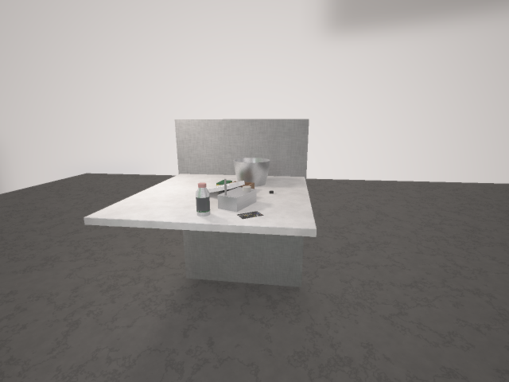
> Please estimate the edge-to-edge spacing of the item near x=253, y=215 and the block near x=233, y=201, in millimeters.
27
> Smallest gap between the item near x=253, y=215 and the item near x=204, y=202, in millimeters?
100
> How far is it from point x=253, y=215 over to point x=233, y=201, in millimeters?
97
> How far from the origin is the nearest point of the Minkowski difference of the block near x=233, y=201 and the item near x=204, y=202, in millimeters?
56
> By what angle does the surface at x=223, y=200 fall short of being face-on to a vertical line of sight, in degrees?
90
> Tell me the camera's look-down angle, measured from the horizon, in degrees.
14
